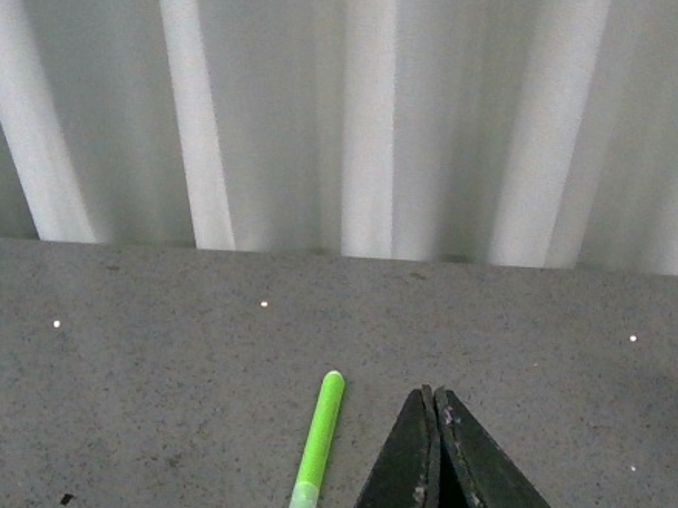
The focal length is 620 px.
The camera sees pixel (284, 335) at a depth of 0.498m.
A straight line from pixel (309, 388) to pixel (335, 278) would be 0.147m long.
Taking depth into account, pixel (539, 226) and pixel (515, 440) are 0.228m apart.
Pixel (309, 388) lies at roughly 0.446m from the camera.
